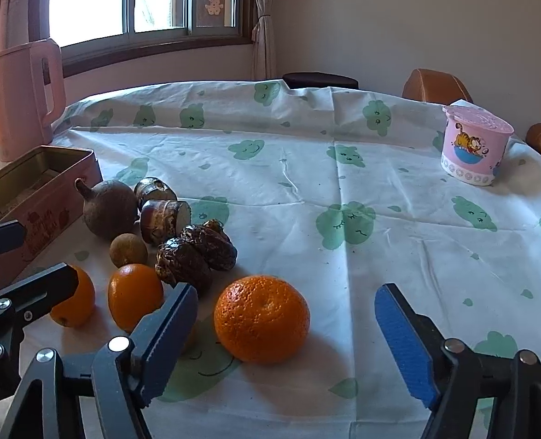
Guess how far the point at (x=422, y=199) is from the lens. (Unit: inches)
About 10.2 inches
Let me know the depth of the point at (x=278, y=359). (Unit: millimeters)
About 121 millimeters
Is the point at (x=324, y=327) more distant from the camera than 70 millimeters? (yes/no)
Yes
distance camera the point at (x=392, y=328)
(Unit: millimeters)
About 92 millimeters
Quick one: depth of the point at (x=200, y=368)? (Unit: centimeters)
About 12.8 centimeters
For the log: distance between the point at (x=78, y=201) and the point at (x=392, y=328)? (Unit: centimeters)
About 27.2 centimeters
